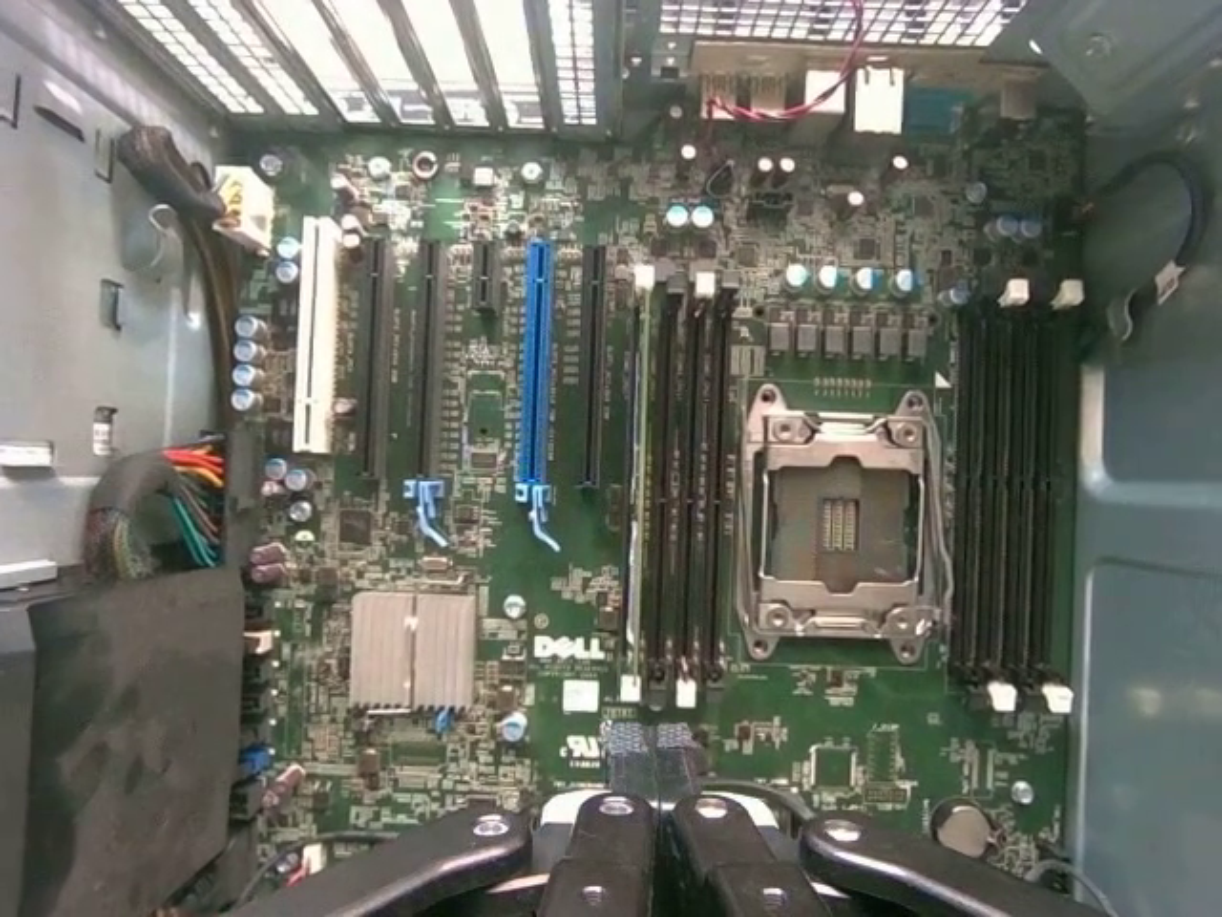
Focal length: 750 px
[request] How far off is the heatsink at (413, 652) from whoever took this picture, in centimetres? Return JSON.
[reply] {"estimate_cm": 28.1}
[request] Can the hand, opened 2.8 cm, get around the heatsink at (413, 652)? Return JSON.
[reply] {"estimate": false}
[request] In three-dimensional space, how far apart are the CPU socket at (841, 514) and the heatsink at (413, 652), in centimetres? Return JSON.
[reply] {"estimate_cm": 17.0}
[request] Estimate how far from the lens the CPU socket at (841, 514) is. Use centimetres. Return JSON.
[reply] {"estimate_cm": 28.7}
